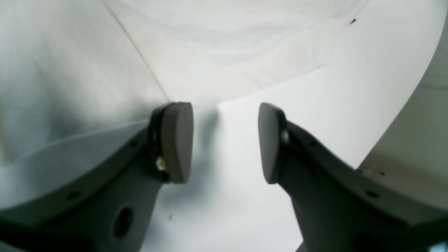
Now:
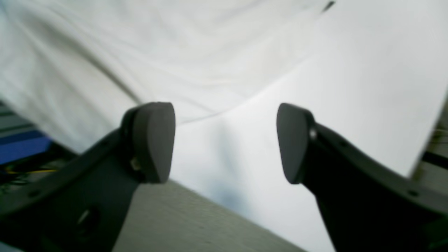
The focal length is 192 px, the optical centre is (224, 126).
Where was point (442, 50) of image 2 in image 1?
[334, 120]
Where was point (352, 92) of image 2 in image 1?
[255, 155]
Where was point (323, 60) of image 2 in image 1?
[230, 118]
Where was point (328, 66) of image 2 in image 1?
[235, 126]
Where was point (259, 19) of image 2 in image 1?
[154, 57]
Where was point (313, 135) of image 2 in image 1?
on the gripper
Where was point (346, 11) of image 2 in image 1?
[261, 69]
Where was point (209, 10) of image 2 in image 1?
[72, 27]
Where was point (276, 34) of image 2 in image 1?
[176, 81]
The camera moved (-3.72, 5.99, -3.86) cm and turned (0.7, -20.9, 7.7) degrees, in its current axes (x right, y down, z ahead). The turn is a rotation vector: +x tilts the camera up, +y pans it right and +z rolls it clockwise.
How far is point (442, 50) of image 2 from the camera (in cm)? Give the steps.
Match in image 1: (334, 120)
Lens distortion: too large to triangulate
Estimated depth ≈ 22.1 cm
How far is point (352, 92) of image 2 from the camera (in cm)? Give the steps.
Match in image 1: (255, 155)
Lens distortion: small
Without the rotation = (255, 155) rotated by (-0.7, 20.9, -7.7) degrees = (340, 152)
Shift in y = 152 − 92 = 60 px
Pixels from centre = 152 − 126 = 26 px
Depth = (focal length × move down − pixels from centre × move ahead) / shift = (192 × 5.99 − 26 × (-3.86)) / 60 = (1150.08 − (-100.36)) / 60 = 1250.44 / 60 = 20.8 cm
